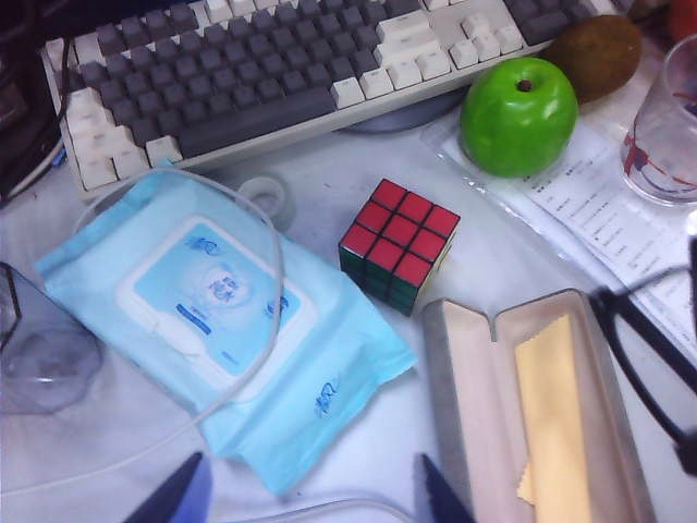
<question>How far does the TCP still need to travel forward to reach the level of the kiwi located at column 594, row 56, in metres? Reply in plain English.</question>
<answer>The along-axis distance from the fingertips to the kiwi located at column 594, row 56 works out to 0.318 metres.</answer>
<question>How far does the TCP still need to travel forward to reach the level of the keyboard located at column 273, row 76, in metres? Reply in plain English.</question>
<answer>The along-axis distance from the fingertips to the keyboard located at column 273, row 76 works out to 0.332 metres.</answer>
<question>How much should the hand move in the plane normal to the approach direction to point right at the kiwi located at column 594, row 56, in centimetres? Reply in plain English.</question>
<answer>Aligning the claw with the kiwi located at column 594, row 56 in the end effector's frame takes 17.4 centimetres to the right and 3.7 centimetres up.</answer>
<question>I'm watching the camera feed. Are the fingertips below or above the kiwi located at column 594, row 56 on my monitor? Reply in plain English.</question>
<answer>The fingertips appear below the kiwi located at column 594, row 56 in the photo.</answer>
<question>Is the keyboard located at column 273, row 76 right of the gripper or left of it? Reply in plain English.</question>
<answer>In this image, the keyboard located at column 273, row 76 sits on the gripper's left.</answer>
